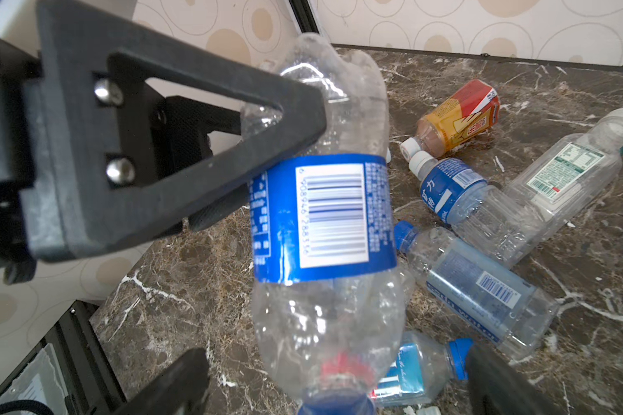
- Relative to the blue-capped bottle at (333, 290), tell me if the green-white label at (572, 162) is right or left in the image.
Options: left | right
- right
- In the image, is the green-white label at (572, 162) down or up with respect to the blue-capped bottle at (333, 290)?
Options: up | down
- up
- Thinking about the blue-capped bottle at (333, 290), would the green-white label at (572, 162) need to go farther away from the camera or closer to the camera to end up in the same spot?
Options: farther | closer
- closer
